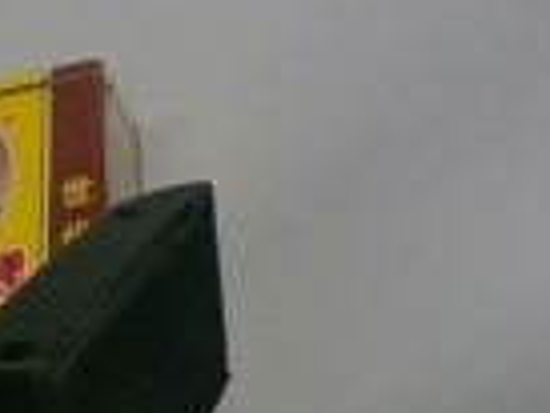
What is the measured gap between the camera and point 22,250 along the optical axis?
170mm

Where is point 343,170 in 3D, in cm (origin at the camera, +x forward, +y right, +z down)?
(19.4, 1.6, -0.8)

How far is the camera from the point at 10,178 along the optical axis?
181 mm

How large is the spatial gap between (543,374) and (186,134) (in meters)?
0.100

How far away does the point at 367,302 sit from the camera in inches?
6.87

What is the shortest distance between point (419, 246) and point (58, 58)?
109 millimetres

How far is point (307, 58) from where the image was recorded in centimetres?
21.7

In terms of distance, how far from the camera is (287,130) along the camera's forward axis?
0.204 m

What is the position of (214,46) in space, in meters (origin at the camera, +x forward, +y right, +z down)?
(0.225, -0.014, -0.040)

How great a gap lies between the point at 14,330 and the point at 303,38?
157 millimetres

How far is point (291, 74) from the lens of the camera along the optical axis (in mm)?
214

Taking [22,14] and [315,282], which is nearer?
[315,282]

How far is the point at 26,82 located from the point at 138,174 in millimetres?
30

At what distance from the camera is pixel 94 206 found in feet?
0.566

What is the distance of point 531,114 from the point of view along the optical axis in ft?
0.631

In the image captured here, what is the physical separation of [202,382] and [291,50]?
0.447ft

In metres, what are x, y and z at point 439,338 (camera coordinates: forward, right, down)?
(0.166, 0.032, 0.026)

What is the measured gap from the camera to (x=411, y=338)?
0.551 feet

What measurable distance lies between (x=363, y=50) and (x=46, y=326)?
0.152 m
